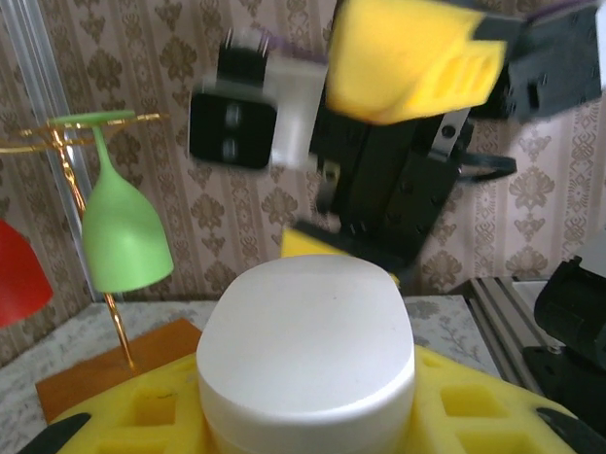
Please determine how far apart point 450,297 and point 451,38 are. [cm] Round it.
Around 59 cm
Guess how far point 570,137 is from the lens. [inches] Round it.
Around 23 in
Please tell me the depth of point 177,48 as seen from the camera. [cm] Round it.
Around 64 cm
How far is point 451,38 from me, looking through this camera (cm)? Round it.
Around 9 cm
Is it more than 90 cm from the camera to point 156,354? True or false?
False
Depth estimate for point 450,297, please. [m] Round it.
Around 0.62 m
